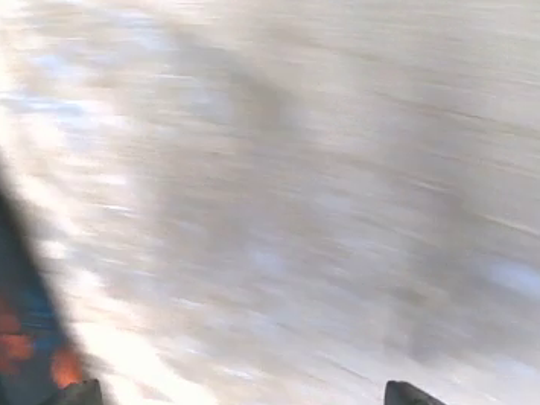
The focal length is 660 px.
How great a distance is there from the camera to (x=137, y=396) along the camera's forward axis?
203 mm

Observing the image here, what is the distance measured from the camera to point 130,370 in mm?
194

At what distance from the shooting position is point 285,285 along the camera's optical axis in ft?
0.506

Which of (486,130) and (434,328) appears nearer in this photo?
(486,130)

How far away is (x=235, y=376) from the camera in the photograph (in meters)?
0.183

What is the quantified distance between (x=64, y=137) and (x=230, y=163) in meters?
0.037

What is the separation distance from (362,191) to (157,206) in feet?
0.153

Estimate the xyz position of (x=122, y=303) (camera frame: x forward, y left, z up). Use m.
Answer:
(0.174, 0.039, -0.027)

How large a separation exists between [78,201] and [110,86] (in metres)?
0.035

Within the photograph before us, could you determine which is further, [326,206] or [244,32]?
[326,206]

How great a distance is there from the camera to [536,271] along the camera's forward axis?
134 millimetres

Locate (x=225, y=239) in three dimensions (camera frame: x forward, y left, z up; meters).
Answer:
(0.149, 0.010, -0.008)

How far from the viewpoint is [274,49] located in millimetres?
116

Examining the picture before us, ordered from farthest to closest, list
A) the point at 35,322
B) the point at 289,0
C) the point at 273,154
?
the point at 35,322
the point at 273,154
the point at 289,0

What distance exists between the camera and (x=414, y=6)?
10.6 centimetres

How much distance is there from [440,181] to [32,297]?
0.109 metres

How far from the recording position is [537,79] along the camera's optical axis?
108 mm

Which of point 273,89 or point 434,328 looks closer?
point 273,89

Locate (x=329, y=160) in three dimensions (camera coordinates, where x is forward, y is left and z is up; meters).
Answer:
(0.128, -0.011, 0.008)

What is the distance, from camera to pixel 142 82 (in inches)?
5.01

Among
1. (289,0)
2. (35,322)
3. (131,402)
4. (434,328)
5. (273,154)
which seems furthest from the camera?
(131,402)

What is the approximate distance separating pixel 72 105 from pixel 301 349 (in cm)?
8.2

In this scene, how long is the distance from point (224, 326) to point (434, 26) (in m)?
0.095
